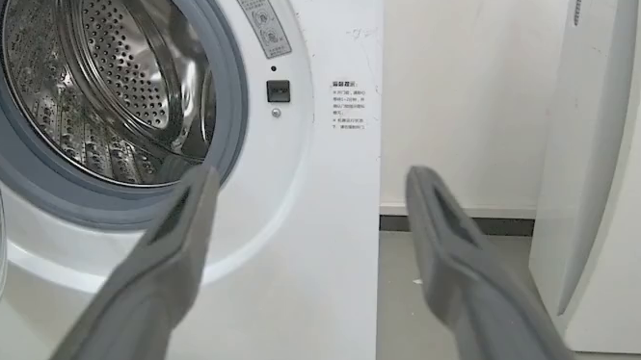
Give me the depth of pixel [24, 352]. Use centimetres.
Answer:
63.8 cm.
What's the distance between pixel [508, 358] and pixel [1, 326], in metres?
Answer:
0.726 m.
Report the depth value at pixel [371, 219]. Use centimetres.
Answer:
48.7 cm.
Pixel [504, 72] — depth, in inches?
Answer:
35.4 in.
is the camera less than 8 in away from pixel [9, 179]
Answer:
No.
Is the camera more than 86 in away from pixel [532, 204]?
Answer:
No.
